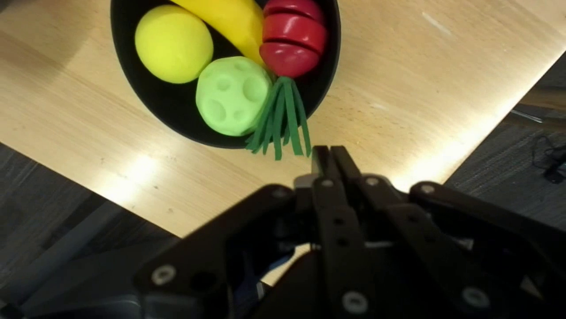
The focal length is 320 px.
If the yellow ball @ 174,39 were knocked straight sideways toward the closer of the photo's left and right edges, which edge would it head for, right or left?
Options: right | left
left
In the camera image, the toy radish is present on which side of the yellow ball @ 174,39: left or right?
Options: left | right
right
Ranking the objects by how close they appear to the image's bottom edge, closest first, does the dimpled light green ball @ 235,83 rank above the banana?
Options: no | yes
yes
